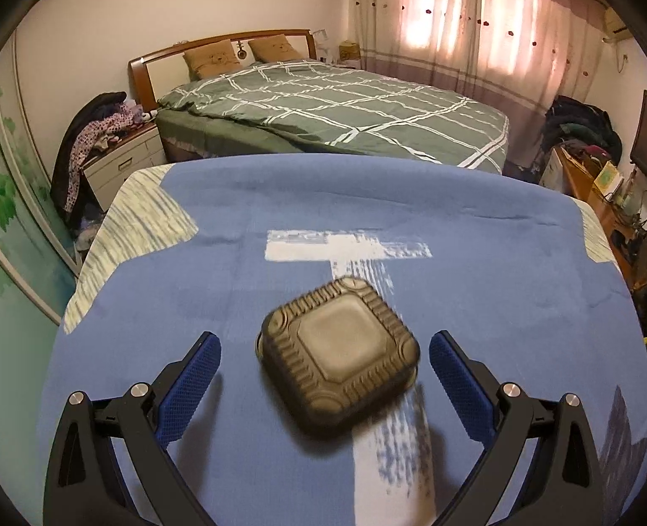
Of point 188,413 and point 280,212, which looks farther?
point 280,212

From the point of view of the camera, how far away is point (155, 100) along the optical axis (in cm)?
135.1

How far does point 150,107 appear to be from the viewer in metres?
1.34

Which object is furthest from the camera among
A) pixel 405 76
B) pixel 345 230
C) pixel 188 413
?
pixel 405 76

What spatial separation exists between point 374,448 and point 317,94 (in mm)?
1476

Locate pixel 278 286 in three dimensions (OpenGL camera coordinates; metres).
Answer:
(-0.028, -0.014, -0.158)

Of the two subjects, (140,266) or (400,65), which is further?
(400,65)

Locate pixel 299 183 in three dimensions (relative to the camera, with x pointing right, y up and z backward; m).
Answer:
(-0.020, 0.066, -0.206)

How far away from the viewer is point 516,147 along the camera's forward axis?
190.1cm

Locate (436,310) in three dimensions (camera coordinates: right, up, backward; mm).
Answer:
(70, -29, -147)

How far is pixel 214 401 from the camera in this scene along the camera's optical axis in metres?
0.11

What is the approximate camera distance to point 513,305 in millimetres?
146

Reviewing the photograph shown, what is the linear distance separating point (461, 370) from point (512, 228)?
180 mm

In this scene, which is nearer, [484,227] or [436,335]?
[436,335]

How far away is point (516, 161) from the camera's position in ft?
6.52

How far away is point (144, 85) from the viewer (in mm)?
1202

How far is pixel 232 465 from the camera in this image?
8.9cm

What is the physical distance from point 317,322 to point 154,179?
22.3 cm

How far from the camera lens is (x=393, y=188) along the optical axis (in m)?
0.20

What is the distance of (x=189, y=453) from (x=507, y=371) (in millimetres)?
184

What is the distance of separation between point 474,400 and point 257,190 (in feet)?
0.67

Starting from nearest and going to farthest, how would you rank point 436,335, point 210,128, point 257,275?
point 436,335, point 257,275, point 210,128

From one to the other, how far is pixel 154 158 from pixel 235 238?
5.711ft
